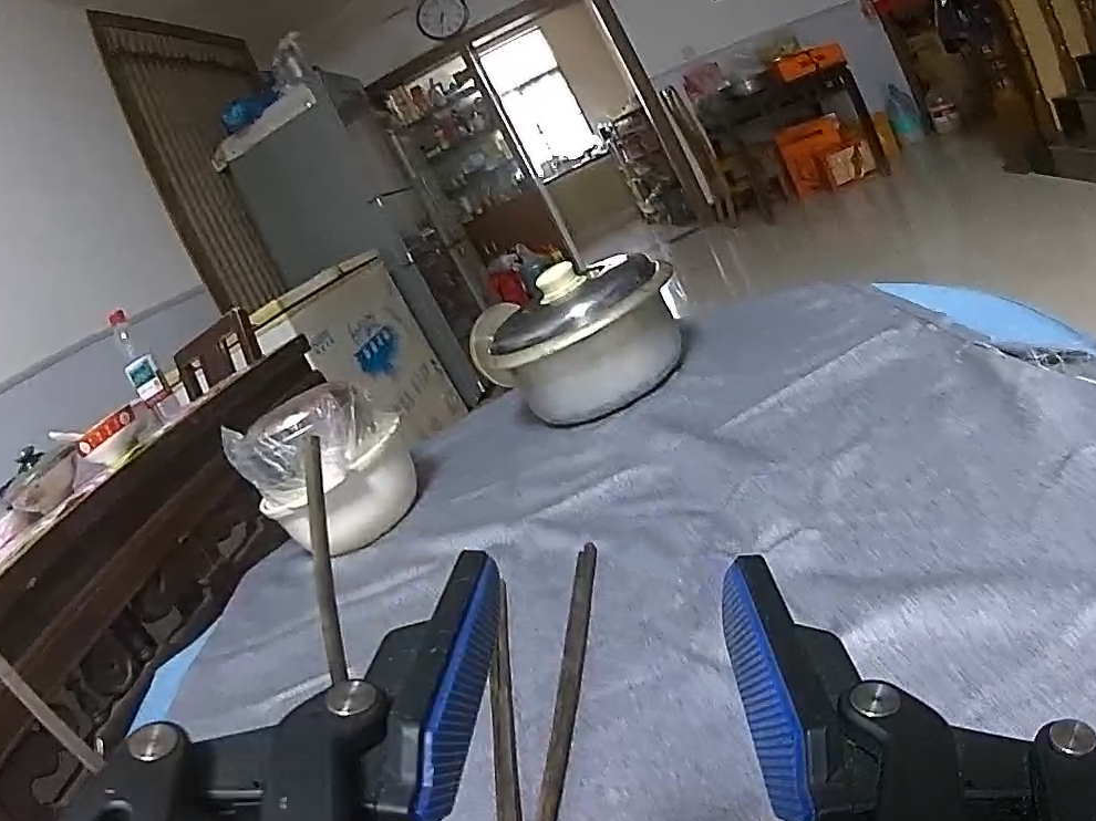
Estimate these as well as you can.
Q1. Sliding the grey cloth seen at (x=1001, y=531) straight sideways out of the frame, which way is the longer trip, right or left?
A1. left

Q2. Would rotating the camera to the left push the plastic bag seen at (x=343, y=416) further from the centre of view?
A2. no

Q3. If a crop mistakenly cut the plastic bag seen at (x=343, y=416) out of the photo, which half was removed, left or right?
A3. left

